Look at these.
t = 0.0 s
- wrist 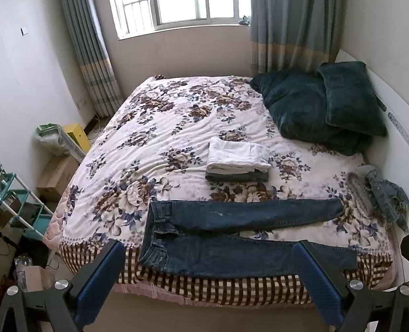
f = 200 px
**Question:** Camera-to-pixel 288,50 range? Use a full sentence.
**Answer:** From the viewpoint of this photo, pixel 288,50 is 5.0 feet away.

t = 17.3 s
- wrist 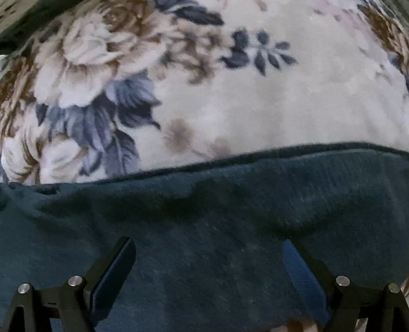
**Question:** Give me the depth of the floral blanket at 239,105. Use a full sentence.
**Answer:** Relative to the camera, the floral blanket at 239,105 sits at a depth of 0.5 feet.

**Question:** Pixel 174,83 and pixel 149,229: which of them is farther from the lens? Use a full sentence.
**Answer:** Between pixel 174,83 and pixel 149,229, the more distant from the lens is pixel 174,83.

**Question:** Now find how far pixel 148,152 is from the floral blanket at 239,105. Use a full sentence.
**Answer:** The real-world distance between the floral blanket at 239,105 and pixel 148,152 is approximately 0.3 feet.

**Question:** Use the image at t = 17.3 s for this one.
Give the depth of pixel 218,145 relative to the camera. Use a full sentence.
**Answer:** The estimated depth of pixel 218,145 from the camera is 0.5 feet.

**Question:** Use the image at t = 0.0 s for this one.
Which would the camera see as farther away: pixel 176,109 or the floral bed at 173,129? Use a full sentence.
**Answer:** Given pixel 176,109 and the floral bed at 173,129, the farther one from the lens is pixel 176,109.

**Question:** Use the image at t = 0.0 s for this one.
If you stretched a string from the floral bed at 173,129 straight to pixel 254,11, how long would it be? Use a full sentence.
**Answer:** Taking depth into account, the floral bed at 173,129 and pixel 254,11 are 4.1 feet apart.

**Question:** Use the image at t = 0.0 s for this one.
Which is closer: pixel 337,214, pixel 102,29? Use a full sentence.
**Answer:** Looking at pixel 337,214 and pixel 102,29, what sits nearer the lens is pixel 337,214.

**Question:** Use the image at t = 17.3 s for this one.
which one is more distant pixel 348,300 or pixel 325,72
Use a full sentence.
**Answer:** Measured from the camera, the farther of pixel 348,300 and pixel 325,72 is pixel 325,72.

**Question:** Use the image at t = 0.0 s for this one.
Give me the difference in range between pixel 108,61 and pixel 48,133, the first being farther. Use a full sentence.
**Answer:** Measured from the camera, pixel 108,61 sits behind pixel 48,133 by 1.4 feet.

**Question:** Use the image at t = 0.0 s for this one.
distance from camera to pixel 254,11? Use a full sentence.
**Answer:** Pixel 254,11 lies at roughly 4.3 feet from the camera.

